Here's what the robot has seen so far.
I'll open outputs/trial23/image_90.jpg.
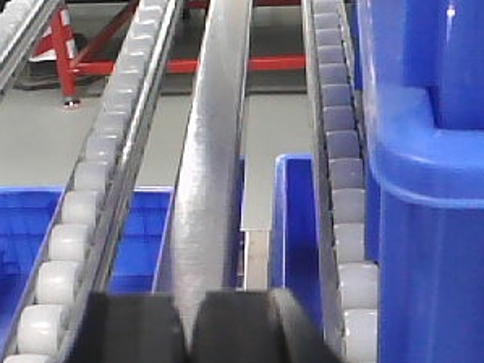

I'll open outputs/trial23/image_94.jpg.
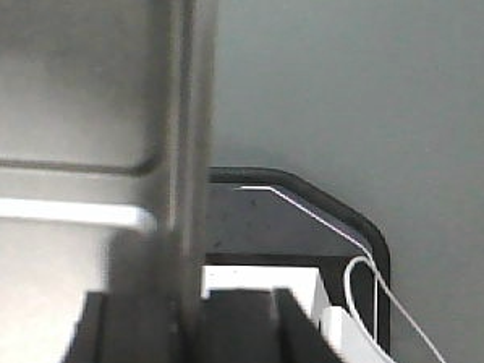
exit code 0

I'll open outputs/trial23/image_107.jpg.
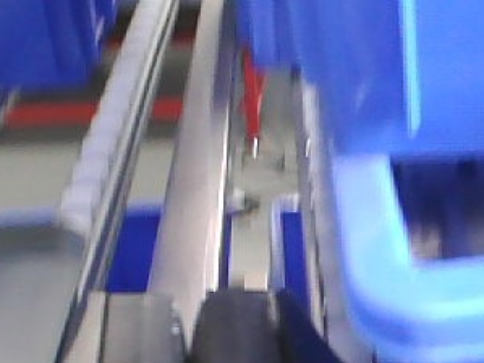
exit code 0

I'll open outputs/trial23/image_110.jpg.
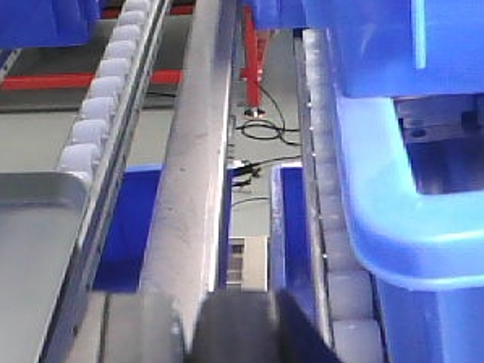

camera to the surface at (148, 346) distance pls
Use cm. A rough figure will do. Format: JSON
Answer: {"result_cm": 9}
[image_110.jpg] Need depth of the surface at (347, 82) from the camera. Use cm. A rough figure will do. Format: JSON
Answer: {"result_cm": 25}
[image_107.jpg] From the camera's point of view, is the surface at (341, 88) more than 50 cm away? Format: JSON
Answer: {"result": false}
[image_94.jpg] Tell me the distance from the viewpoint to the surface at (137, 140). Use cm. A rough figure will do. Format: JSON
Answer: {"result_cm": 15}
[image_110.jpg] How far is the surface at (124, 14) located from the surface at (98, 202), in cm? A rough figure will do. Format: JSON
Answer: {"result_cm": 38}
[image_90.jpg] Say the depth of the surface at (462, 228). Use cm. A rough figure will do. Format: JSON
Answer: {"result_cm": 23}
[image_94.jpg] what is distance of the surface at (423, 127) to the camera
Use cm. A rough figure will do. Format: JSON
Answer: {"result_cm": 93}
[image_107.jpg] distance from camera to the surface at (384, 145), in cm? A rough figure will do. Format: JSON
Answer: {"result_cm": 25}
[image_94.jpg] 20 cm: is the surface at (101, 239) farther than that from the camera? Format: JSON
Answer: {"result": false}
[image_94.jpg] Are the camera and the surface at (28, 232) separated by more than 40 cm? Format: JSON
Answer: {"result": false}
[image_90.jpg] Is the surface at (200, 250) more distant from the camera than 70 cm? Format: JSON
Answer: {"result": false}
